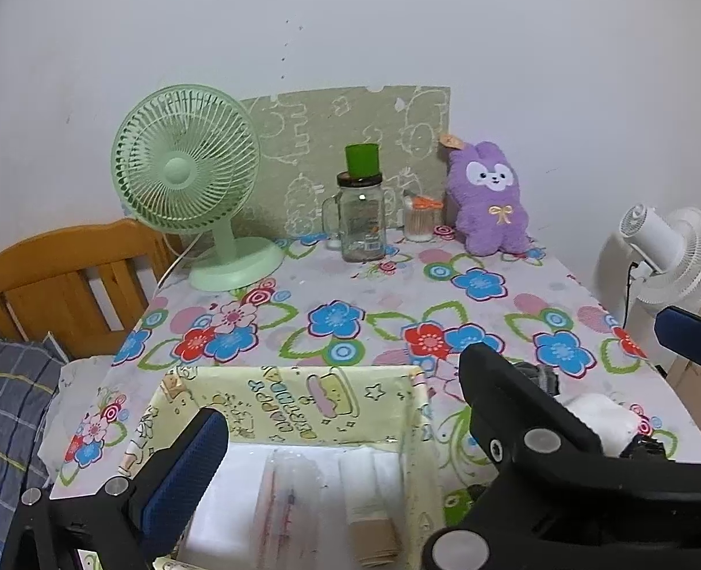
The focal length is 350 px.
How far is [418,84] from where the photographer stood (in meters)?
0.569

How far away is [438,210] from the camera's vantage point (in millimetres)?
699

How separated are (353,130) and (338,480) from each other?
22.45 inches

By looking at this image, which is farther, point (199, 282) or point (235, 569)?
point (199, 282)

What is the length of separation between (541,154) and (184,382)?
74.4 cm

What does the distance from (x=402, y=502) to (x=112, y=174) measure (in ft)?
1.720

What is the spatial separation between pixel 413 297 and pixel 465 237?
0.759 ft

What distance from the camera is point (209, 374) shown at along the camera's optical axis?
0.802ft

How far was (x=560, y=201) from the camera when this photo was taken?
0.686 meters

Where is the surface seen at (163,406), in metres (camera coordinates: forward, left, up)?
(0.226, 0.141, -0.087)

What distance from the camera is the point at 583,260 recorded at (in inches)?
30.07

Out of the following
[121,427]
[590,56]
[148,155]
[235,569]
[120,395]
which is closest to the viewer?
[235,569]

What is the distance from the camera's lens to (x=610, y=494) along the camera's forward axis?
40 millimetres

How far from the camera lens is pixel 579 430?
0.182 feet

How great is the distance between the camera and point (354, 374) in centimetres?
23.7

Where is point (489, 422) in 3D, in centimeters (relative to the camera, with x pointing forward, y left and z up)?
(7.3, -3.2, -3.2)

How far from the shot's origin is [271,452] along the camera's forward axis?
275mm

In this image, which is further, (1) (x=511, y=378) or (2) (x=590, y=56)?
(2) (x=590, y=56)

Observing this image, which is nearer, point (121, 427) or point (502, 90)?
point (121, 427)

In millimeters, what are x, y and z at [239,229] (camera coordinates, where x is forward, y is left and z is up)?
(696, 227, 116)

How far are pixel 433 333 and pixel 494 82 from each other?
19.90 inches

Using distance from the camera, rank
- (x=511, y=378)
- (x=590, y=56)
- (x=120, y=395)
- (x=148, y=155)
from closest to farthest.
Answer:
(x=511, y=378) → (x=120, y=395) → (x=148, y=155) → (x=590, y=56)

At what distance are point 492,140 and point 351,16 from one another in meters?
0.360
